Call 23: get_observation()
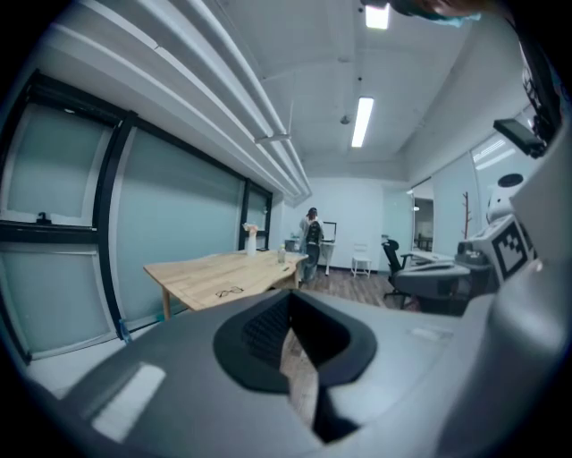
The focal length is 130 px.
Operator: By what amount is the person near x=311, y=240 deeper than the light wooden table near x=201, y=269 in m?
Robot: 1.70
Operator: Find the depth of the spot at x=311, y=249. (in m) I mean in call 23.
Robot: 2.42
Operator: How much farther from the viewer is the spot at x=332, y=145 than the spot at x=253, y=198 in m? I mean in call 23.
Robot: 0.87
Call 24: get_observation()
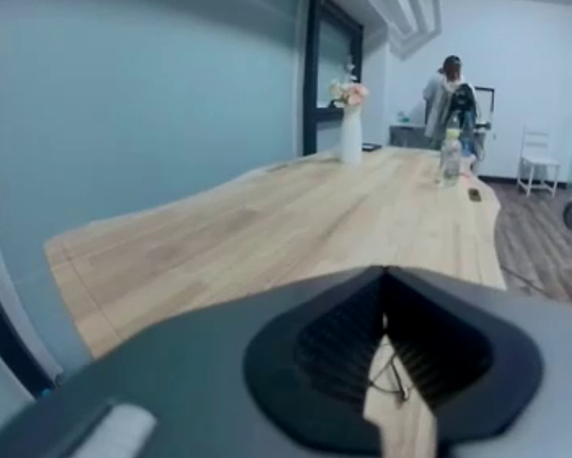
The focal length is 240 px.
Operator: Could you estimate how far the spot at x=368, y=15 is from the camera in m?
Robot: 1.50
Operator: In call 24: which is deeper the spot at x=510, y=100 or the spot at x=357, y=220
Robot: spot at x=510, y=100
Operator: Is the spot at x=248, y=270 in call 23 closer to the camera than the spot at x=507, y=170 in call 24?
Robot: Yes.
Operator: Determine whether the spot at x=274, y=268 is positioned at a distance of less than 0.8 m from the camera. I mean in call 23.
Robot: No.
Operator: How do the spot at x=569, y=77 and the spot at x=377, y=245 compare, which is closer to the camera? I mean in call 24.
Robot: spot at x=377, y=245
